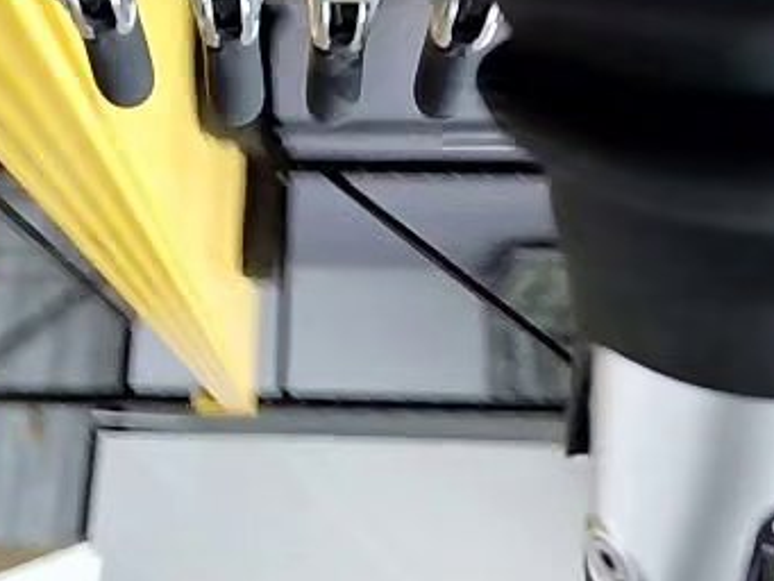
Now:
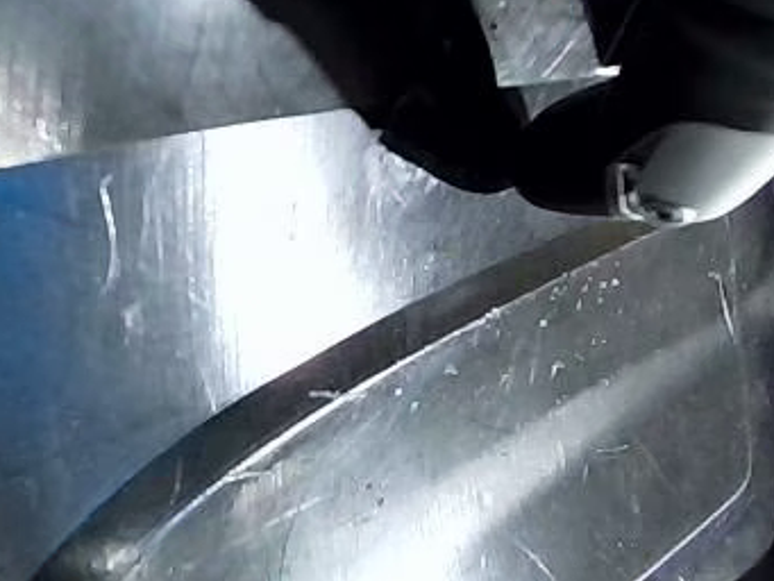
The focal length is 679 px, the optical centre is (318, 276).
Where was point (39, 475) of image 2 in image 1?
out of view
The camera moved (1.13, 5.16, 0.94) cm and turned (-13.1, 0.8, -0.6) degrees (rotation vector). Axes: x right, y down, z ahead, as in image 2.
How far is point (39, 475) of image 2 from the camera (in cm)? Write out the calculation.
In image 1: out of view, so can't triangulate
Estimated depth ≈ 6.8 cm
